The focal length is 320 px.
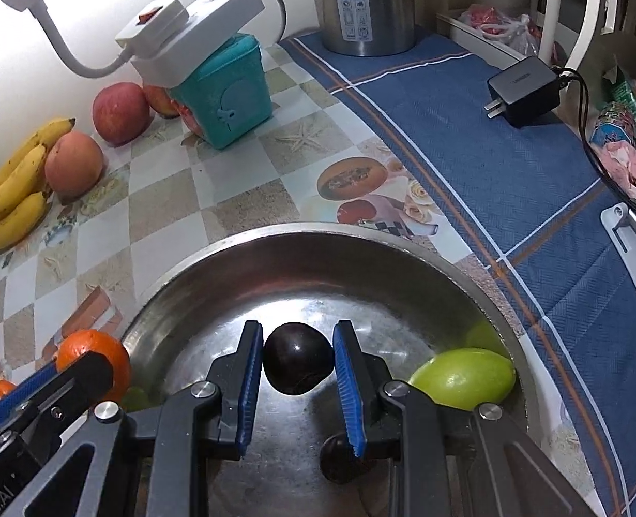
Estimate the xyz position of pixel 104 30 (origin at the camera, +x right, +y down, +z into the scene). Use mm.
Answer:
(-262, -287, 251)

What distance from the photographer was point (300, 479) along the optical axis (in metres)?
0.137

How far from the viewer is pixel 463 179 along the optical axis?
0.704 ft

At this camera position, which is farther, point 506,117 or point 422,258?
point 506,117

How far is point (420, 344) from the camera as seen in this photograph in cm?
16.4

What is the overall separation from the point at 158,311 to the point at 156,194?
0.425ft

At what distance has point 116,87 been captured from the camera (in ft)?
0.901

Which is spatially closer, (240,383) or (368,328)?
(240,383)

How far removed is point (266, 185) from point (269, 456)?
18.6 centimetres

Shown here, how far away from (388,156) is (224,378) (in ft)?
0.661

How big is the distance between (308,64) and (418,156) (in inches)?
7.78

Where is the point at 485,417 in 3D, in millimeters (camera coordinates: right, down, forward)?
(45, 42, 68)

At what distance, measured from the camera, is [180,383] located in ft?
0.554

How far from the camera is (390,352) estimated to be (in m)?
0.165

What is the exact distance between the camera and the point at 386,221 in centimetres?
20.5

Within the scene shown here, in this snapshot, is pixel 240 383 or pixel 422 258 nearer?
pixel 240 383

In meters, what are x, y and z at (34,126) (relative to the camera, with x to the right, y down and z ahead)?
(-0.393, -0.184, 0.280)

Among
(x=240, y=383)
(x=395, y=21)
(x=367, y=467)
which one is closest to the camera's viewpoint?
(x=240, y=383)

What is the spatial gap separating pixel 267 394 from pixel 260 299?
2.20 inches

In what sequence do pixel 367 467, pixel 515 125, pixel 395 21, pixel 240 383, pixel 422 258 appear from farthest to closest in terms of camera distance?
pixel 395 21
pixel 515 125
pixel 422 258
pixel 367 467
pixel 240 383

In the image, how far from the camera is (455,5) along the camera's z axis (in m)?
0.361

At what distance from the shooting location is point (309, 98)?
286mm

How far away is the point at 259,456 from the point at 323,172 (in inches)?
7.73
